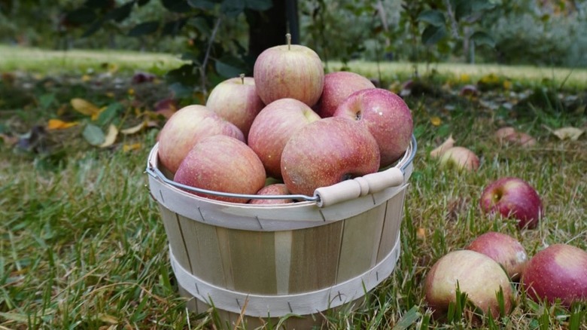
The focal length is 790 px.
Straight-line distance, the pile of apples at pixel (284, 130) to the wooden handle grip at pixel (359, 187): 106mm.
Side to side, the width of the basket of apples at pixel (284, 189) is about 229mm.
The overall length of the wooden handle grip works out to 70mm.
